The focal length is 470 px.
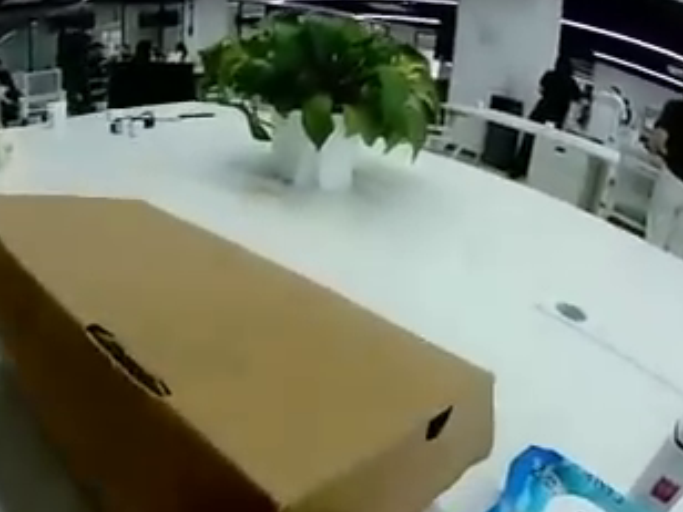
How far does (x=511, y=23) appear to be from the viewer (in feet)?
16.223

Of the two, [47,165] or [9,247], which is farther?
[47,165]

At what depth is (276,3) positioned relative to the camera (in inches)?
237.99

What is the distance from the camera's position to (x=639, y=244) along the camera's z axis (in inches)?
32.87

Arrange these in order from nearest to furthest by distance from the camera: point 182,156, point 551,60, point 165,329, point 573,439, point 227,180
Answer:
point 165,329, point 573,439, point 227,180, point 182,156, point 551,60

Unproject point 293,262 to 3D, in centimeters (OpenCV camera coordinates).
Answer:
(-5.0, 0.7, 49.6)

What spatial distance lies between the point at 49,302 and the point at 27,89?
18.569 feet

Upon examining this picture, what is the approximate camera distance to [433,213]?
2.366 feet

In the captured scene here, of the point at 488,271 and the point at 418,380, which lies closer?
the point at 418,380

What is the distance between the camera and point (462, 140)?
4.813m

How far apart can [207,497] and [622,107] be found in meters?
6.023

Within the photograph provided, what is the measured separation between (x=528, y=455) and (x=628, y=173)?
3052 millimetres

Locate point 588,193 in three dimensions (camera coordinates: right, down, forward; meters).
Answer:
(1.735, -0.487, 2.935)

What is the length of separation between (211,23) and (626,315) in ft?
21.636

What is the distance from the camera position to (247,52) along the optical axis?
2.186ft

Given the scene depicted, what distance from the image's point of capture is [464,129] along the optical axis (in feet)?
15.662

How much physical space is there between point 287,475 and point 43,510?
19.2 centimetres

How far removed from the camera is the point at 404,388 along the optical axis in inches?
5.61

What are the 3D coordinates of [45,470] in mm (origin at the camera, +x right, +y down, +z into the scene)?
(-166, 120, 206)

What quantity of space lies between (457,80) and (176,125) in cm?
499.4

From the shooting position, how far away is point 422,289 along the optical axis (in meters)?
0.482

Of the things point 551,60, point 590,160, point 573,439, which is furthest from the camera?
point 551,60

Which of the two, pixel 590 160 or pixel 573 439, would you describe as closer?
pixel 573 439
